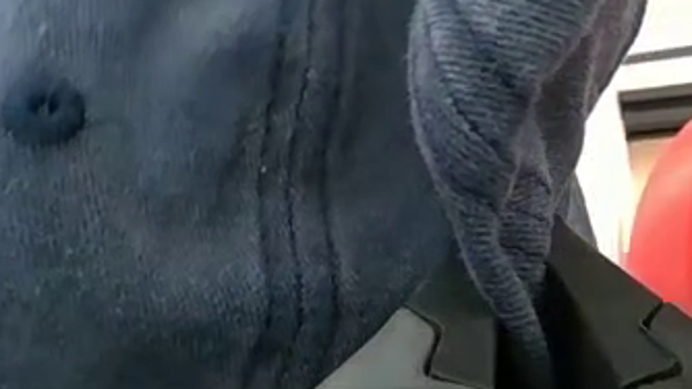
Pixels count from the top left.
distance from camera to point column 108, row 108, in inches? 5.7 in.
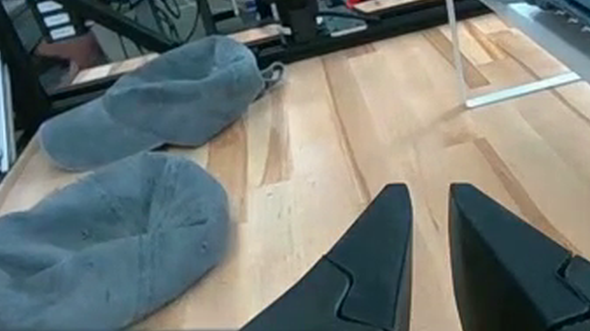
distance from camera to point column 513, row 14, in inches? 13.0 in.
